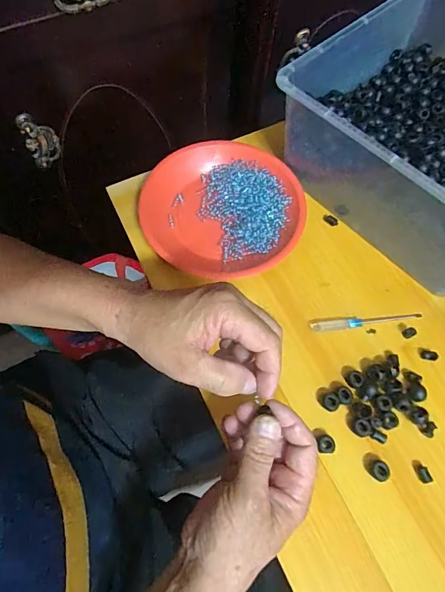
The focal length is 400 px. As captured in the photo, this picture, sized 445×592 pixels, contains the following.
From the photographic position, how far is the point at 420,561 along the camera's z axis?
15.03 inches

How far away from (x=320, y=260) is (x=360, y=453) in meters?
0.209

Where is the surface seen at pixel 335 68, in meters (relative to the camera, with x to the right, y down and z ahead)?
(0.132, -0.270, 0.457)

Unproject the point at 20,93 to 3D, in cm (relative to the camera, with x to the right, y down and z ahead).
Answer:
(-23.5, -23.6, 42.6)

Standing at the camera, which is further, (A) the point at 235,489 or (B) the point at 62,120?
(B) the point at 62,120

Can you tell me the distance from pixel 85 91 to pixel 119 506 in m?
0.478

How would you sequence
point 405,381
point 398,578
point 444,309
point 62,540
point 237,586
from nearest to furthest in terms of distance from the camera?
point 237,586 < point 62,540 < point 398,578 < point 405,381 < point 444,309

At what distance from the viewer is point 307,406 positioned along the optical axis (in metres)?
0.419

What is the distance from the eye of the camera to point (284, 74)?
409 millimetres

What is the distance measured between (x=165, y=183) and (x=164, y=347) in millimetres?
290

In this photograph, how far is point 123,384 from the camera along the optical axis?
45.7cm

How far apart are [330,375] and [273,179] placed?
250mm

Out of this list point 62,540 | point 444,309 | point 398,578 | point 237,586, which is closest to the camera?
point 237,586

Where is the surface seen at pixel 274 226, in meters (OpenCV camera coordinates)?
(0.061, -0.087, 0.483)

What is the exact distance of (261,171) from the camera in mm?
513

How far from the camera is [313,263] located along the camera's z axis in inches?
18.88

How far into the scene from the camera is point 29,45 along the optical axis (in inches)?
14.90

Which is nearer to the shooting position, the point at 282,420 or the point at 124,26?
the point at 282,420

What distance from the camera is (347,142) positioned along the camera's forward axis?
0.430m

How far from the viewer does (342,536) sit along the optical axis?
1.266ft

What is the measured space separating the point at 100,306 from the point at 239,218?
241 mm

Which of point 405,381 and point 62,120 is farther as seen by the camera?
point 62,120

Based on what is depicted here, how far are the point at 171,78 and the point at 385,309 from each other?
39.6 cm
